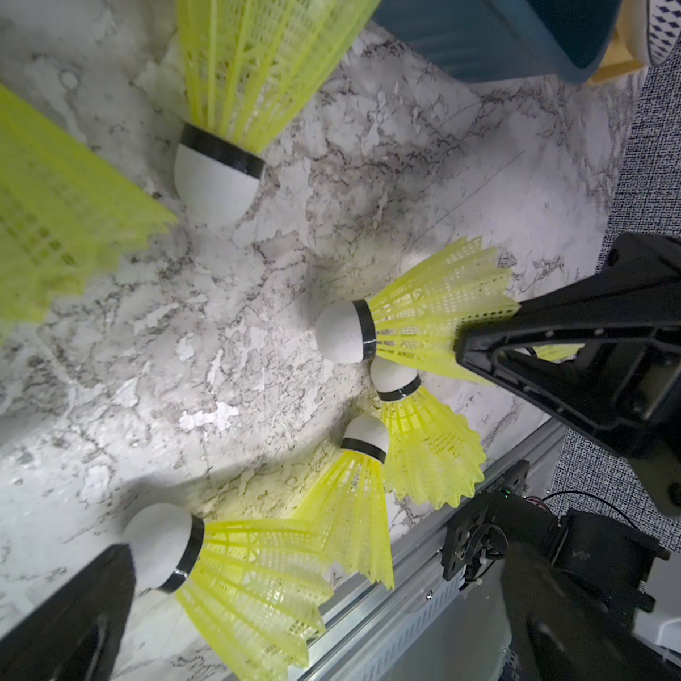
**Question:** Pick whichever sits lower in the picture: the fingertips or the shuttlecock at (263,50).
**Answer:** the fingertips

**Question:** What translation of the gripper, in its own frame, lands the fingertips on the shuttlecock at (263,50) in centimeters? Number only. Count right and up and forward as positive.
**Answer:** (-1.2, 10.8, 5.8)

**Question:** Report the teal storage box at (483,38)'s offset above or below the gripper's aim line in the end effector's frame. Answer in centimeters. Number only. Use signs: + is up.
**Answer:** 12.2

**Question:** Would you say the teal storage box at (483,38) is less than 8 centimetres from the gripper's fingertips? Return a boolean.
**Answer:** false

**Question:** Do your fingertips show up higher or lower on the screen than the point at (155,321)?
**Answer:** lower

